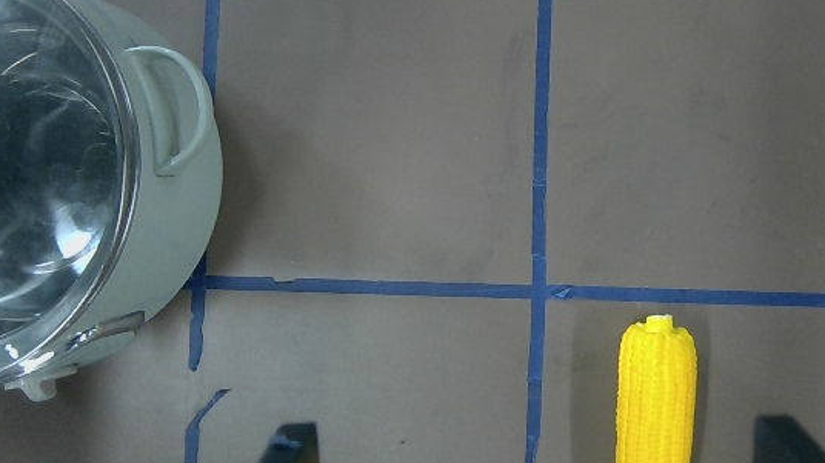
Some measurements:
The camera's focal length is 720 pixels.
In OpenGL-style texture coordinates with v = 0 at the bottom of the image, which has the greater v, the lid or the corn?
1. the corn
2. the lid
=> 2
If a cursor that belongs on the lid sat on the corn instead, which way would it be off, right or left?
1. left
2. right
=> 2
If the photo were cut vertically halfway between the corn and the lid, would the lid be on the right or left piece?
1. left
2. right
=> 1
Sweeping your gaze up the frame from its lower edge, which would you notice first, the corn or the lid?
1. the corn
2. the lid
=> 1
